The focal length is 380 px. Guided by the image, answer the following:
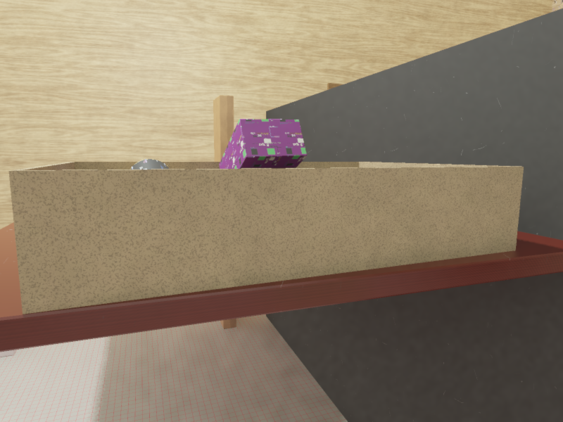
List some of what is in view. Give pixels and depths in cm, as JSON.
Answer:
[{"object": "box", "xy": [264, 145], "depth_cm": 57.9}]

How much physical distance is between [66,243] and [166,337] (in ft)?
6.12

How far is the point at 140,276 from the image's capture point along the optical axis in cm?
35.3

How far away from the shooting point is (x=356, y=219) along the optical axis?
436mm

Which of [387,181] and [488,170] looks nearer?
[387,181]

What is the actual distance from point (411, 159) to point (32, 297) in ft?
2.94

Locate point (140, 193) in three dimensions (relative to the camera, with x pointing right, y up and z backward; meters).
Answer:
(-0.127, 0.016, -0.343)

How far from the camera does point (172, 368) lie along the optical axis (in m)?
1.73

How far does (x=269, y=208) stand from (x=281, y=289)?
85 millimetres

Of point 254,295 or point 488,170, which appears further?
point 488,170

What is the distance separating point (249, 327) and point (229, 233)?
6.167ft

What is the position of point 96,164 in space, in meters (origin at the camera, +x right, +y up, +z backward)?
(-0.329, 0.082, -0.679)

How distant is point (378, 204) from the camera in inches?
17.51

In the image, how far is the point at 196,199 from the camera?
0.36m

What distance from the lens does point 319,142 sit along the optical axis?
150.4 cm

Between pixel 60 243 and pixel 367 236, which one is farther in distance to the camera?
pixel 367 236

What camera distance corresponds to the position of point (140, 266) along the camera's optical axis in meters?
0.35

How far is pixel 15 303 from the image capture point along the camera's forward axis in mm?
343
